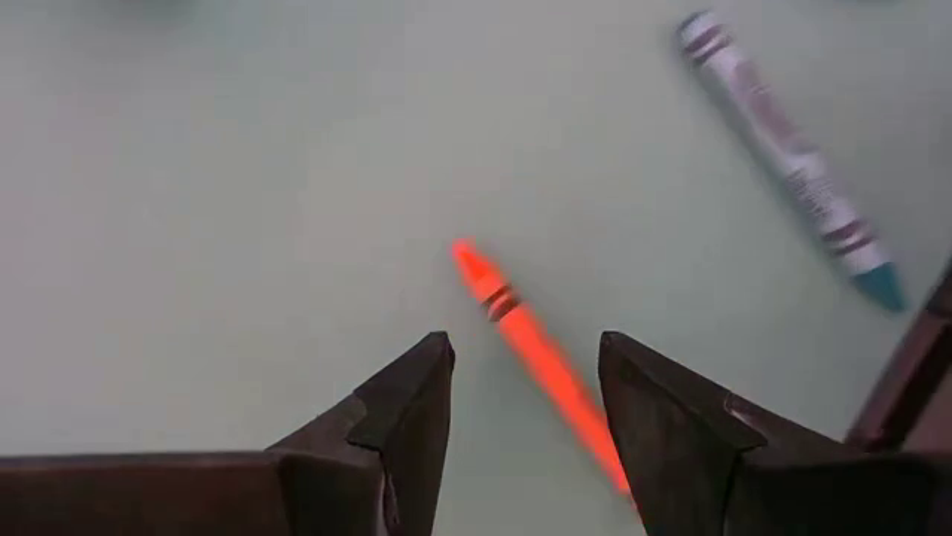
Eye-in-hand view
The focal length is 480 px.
### Which way would a fan aimed from the orange crayon near <539, 359> at the grey-blue crayon near <786, 157> push the air, right or left as seen by the camera?
right

### If the grey-blue crayon near <786, 157> and the orange crayon near <539, 359> were accidentally swapped, on which side of the grey-blue crayon near <786, 157> would the orange crayon near <539, 359> then be, left or right?
right

### Were the photo printed and hung upside down on a wall, which of the orange crayon near <539, 359> or the grey-blue crayon near <786, 157> would be seen nearer the ceiling?
the orange crayon

